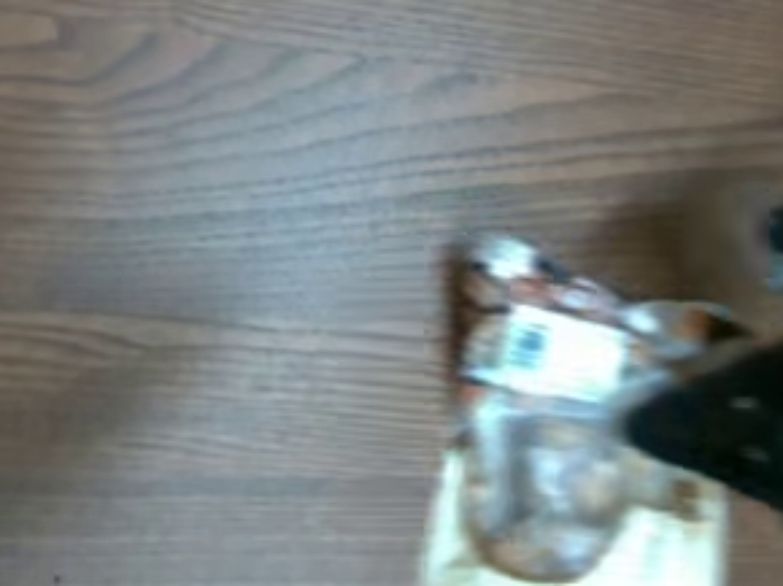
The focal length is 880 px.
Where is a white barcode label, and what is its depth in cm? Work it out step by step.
Location: (562, 355)
Opposite edges: (504, 343), (619, 373)
Size in the image = √((619 - 504)² + (373 - 343)²) = 119 px
Physical size ≈ 6.0 cm
Distance = focal length · physical size / size in the image = 880 · 6.0 / 119 = 44.4 cm
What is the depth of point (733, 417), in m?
0.347
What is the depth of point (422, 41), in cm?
40.2
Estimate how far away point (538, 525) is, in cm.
42.8
